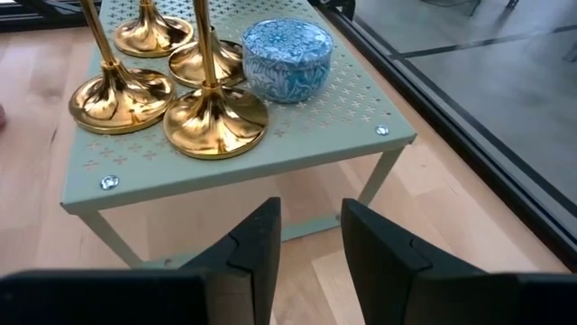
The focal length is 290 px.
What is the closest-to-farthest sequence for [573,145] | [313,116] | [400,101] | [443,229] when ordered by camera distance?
[313,116], [443,229], [400,101], [573,145]

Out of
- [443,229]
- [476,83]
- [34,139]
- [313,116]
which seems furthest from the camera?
[476,83]

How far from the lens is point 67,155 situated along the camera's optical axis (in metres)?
0.335

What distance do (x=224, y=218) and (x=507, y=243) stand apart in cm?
29.2

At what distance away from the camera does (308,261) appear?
0.276 meters

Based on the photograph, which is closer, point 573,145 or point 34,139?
point 34,139

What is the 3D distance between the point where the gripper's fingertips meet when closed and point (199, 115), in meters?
0.105

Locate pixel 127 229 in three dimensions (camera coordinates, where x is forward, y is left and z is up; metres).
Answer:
(0.283, 0.155, -0.067)

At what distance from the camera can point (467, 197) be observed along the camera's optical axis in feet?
1.098

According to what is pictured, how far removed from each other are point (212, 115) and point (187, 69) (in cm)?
7.1

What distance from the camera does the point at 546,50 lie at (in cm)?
241.8

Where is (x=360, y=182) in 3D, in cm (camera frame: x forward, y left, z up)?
(33.8, -8.5, -2.6)

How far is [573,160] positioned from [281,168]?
2141 millimetres

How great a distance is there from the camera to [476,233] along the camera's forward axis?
304mm

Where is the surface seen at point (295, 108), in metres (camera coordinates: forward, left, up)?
(0.208, -0.006, 0.037)

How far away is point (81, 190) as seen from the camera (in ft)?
0.505

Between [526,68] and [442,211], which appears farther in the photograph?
[526,68]

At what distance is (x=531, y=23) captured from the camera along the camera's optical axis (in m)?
2.731

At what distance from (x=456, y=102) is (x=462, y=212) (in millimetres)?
1861

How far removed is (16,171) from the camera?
1.035 ft

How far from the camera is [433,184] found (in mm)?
344

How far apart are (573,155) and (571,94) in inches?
27.48

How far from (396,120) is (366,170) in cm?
14.9

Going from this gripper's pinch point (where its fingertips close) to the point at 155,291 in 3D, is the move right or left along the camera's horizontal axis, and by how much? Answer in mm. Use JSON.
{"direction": "left", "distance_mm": 26}

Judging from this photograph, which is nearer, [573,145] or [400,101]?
[400,101]

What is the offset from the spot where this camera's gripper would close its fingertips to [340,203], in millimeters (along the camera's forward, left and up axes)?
(210, -48, -28)

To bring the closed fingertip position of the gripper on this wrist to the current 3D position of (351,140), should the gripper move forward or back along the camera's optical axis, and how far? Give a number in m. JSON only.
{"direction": "forward", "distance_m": 0.084}
